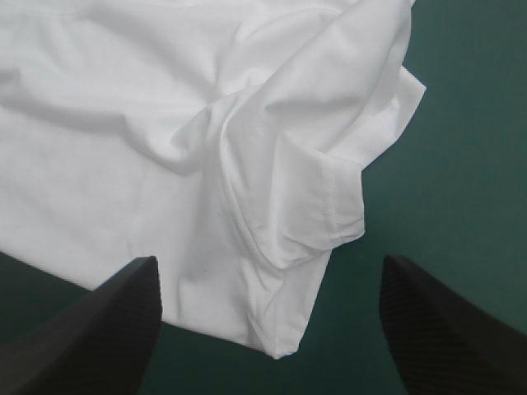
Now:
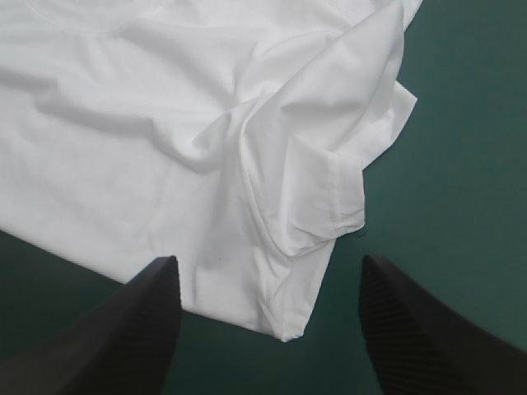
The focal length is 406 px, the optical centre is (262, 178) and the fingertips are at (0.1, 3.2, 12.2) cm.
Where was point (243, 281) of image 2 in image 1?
[230, 294]
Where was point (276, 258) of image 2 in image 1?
[266, 271]
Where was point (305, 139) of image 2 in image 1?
[295, 138]
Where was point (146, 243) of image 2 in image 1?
[125, 251]
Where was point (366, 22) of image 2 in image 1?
[366, 1]
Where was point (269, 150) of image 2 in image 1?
[253, 155]
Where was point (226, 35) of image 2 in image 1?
[205, 15]
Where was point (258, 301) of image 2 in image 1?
[248, 316]
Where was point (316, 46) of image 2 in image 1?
[310, 27]
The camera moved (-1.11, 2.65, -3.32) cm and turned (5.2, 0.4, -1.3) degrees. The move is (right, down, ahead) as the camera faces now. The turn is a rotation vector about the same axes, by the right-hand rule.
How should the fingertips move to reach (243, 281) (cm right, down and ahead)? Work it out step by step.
Same point in image 1: (230, 294)
Lens distortion: small
With the camera's turn undone = (230, 294) rotated by (-5.2, -0.4, 1.3) degrees = (223, 334)
Parallax in y = 334 − 281 = 53 px
Pixels from centre = 334 − 178 = 156 px
Depth = (focal length × move down − pixels from centre × move ahead) ÷ parallax = (406 × 2.65 − 156 × (-3.32)) ÷ 53 = (1075.9 − (-517.92)) ÷ 53 = 1593.82 ÷ 53 = 30.1 cm
Right of the camera = (x − centre x) × depth ÷ focal length = (243 − 262) × 30.1 ÷ 406 = -1.4 cm
Down from the camera = (y − centre y) × depth ÷ focal length = (281 − 178) × 30.1 ÷ 406 = 7.6 cm
From the fingertips = (right, down, depth) − fingertips = (-1.4, 7.6, 30.1) − (0.1, 3.2, 12.2) = (-1.5, 4.4, 17.9) cm
Between the fingers? no
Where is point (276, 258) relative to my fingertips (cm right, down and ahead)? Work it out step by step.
Same point in image 1: (266, 271)
Lens distortion: small
With the camera's turn undone = (266, 271) rotated by (-5.2, -0.4, 1.3) degrees = (261, 311)
Parallax in y = 311 − 258 = 53 px
Pixels from centre = 311 − 178 = 133 px
Depth = (focal length × move down − pixels from centre × move ahead) ÷ parallax = (406 × 2.65 − 133 × (-3.32)) ÷ 53 = (1075.9 − (-441.56)) ÷ 53 = 1517.46 ÷ 53 = 28.6 cm
Right of the camera = (x − centre x) × depth ÷ focal length = (276 − 262) × 28.6 ÷ 406 = 1.0 cm
Down from the camera = (y − centre y) × depth ÷ focal length = (258 − 178) × 28.6 ÷ 406 = 5.6 cm
From the fingertips = (right, down, depth) − fingertips = (1.0, 5.6, 28.6) − (0.1, 3.2, 12.2) = (0.9, 2.4, 16.4) cm
Between the fingers? no
